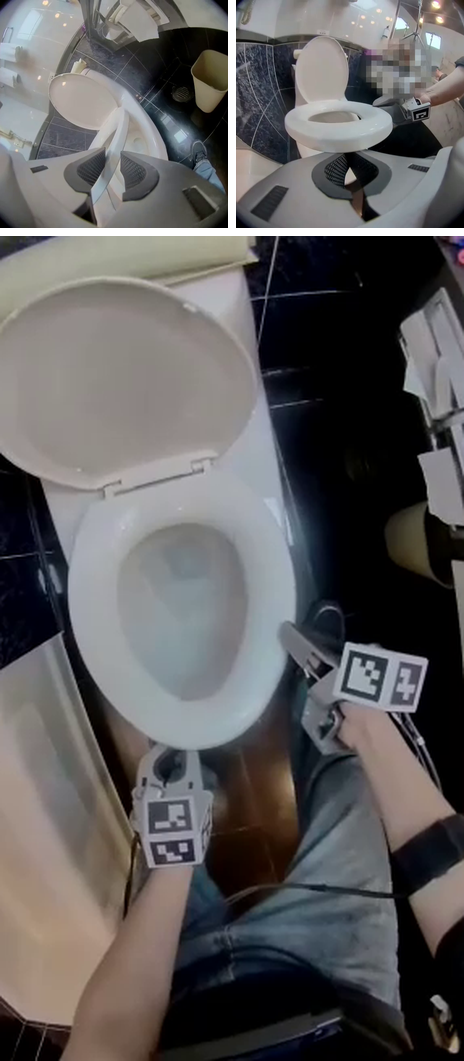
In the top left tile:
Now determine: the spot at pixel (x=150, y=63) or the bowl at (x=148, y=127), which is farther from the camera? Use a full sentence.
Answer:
Of the spot at pixel (x=150, y=63) and the bowl at (x=148, y=127), the camera is farther from the spot at pixel (x=150, y=63).
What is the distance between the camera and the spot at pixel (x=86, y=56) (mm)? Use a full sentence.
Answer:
The camera sees the spot at pixel (x=86, y=56) at a depth of 397 mm.
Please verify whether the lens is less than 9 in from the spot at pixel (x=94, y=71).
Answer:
No.
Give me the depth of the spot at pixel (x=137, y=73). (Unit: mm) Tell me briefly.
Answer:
The spot at pixel (x=137, y=73) sits 569 mm from the camera.
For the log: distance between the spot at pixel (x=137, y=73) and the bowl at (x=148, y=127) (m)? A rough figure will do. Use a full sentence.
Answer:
The distance separating the spot at pixel (x=137, y=73) and the bowl at (x=148, y=127) is roughly 0.56 m.
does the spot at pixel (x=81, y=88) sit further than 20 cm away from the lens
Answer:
Yes.
